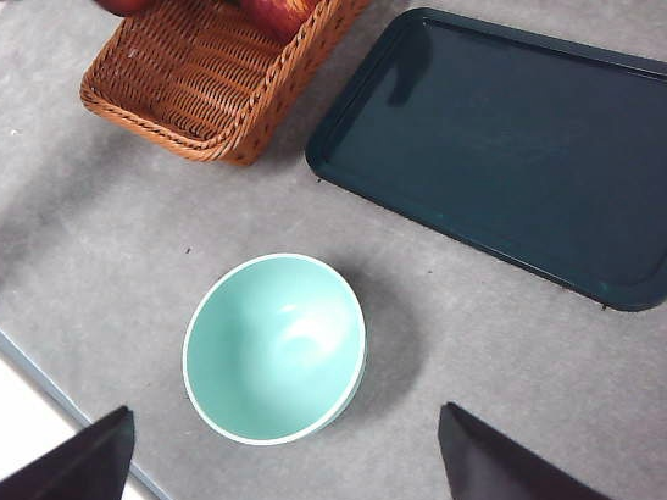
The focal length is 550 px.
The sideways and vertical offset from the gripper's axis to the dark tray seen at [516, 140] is 0.156 meters to the right and 0.031 meters up.
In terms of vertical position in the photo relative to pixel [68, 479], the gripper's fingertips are further up.
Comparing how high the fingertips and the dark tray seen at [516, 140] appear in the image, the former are lower.
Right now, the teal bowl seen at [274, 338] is 0.264 meters from the gripper tips.
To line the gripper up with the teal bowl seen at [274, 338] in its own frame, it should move 0.009 meters to the left and 0.099 meters down.
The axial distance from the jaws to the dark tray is 0.284 meters.
